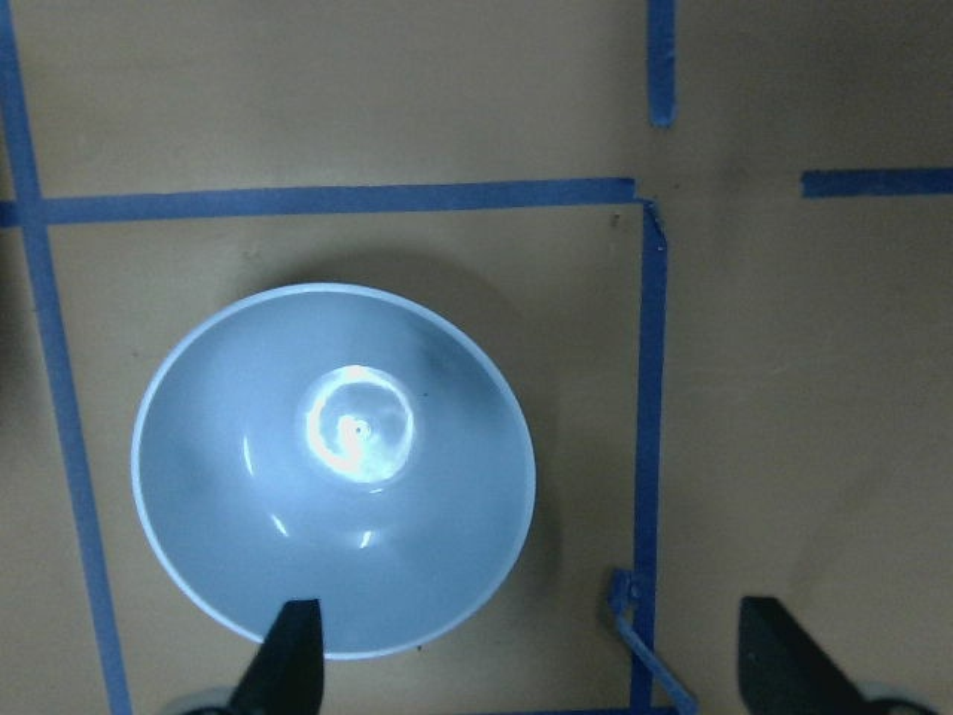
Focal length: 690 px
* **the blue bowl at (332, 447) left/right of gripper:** left
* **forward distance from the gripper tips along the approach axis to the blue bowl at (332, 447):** 126 millimeters
